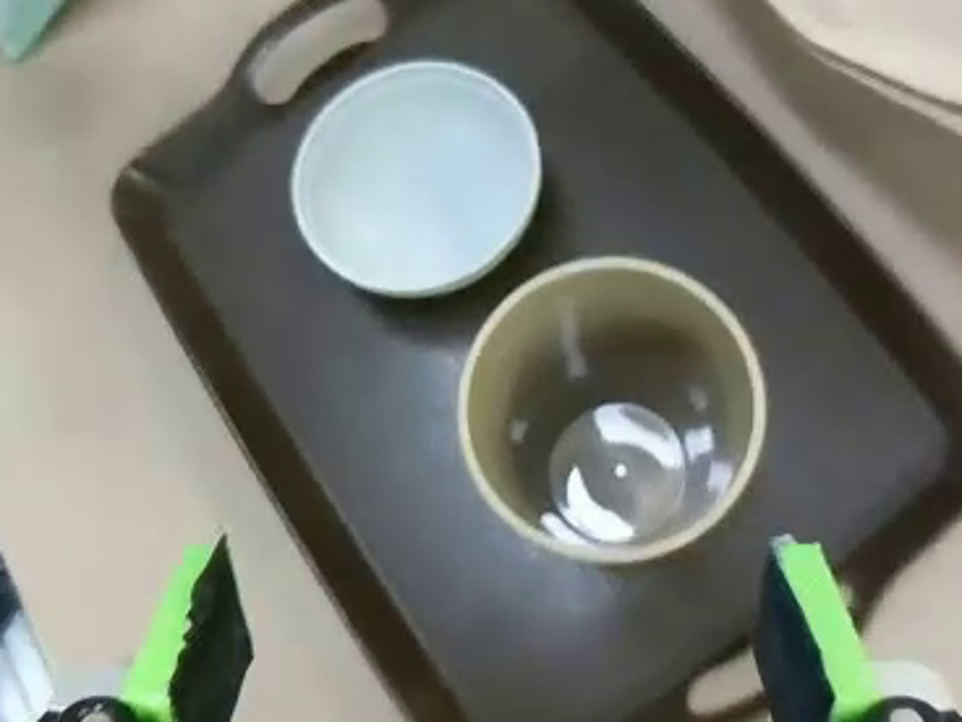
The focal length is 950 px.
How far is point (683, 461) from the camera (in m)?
0.399
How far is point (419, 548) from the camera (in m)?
0.420
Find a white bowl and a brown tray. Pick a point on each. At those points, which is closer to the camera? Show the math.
White bowl: pixel (414, 179), depth: about 45.3 cm
Brown tray: pixel (542, 670), depth: about 39.5 cm
Depths: 39.5 < 45.3
Answer: brown tray
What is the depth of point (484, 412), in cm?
29.5
